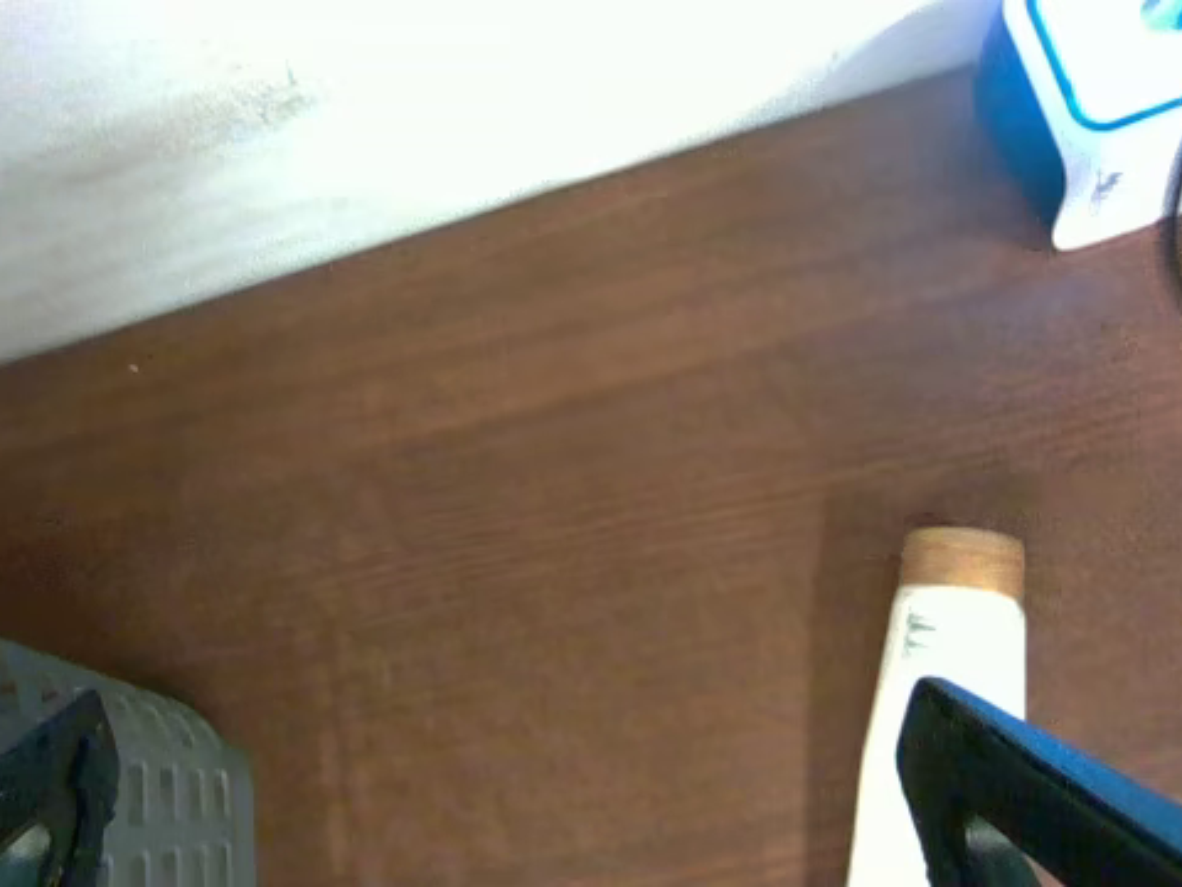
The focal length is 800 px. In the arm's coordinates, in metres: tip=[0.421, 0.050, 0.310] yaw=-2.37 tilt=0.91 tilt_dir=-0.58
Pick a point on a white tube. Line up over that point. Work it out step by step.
White tube: pixel (956, 627)
Where the gripper would land: (687, 790)
Offset right in the picture ≈ 0.119 m
Offset up in the picture ≈ 0.062 m
Picture right, in the arm's axes = (cos(yaw), sin(yaw)) = (cos(-2.37), sin(-2.37)) = (-0.717, -0.697)
Picture up, in the arm's axes = (-sin(yaw), cos(yaw)) = (0.697, -0.717)
Move = offset right × picture right + offset up × picture up = 0.119 × (-0.717, -0.697) + 0.062 × (0.697, -0.717) = (-0.042, -0.127) m
New position = tip + move = (0.421, 0.050) + (-0.042, -0.127) = (0.379, -0.077) m
Length of the move = √((-0.042)² + (-0.127)²) = 0.134 m
Lined up to begin with (within 0.02 m)? 0.134 ≥ 0.02, so no
